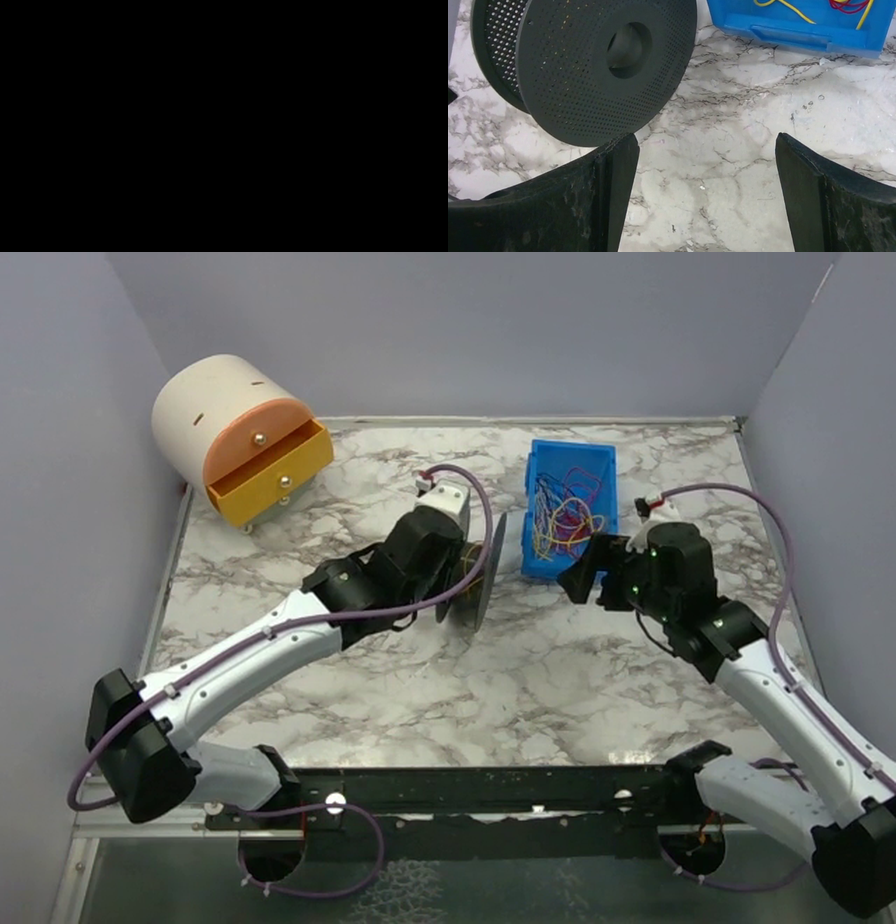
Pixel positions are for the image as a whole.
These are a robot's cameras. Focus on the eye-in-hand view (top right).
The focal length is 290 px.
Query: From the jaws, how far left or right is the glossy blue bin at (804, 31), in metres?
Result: 0.083 m to the right
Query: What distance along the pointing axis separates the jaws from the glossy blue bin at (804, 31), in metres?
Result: Approximately 0.126 m
